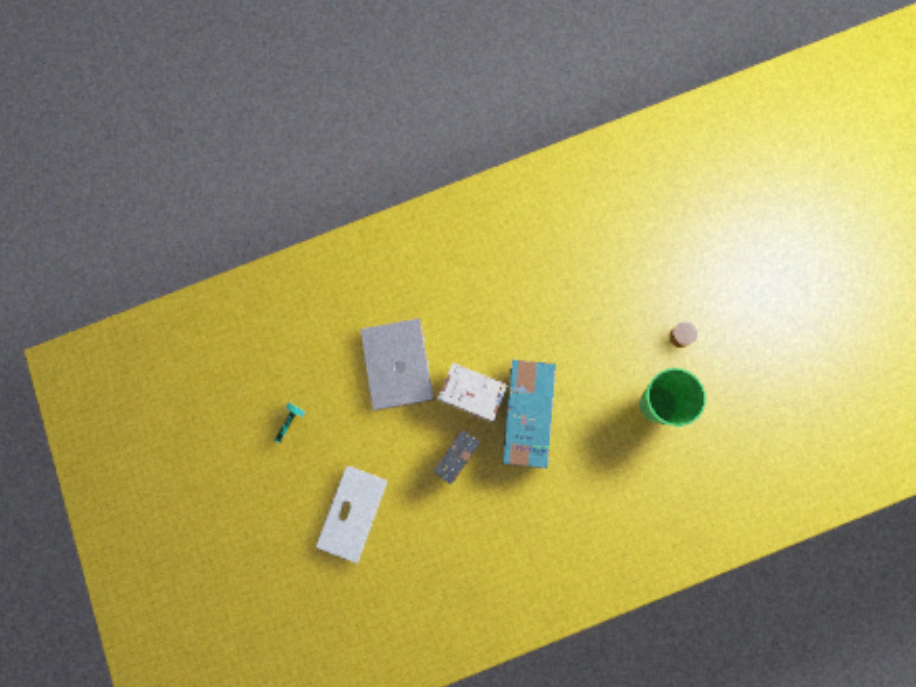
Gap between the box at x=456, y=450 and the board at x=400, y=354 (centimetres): 6.1
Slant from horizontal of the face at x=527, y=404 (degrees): 0
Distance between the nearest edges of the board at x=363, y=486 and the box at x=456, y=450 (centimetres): 6.8
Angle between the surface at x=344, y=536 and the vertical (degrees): 90
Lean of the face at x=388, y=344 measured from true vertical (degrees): 90
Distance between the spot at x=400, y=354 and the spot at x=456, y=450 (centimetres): 16.3
